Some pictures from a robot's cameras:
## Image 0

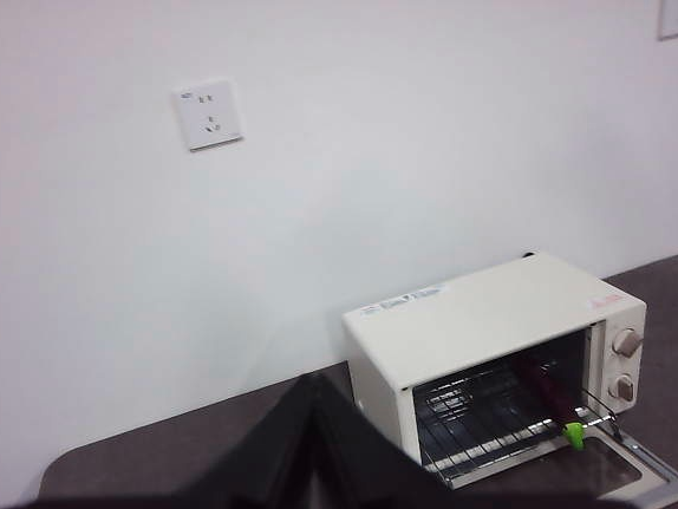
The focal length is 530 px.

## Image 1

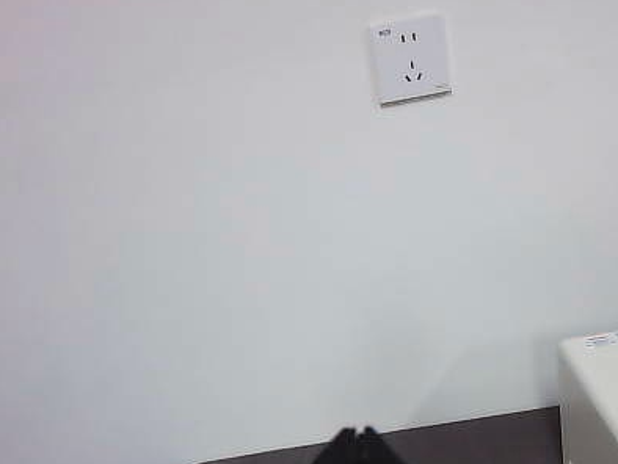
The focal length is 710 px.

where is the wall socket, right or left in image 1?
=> right
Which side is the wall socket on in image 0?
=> left
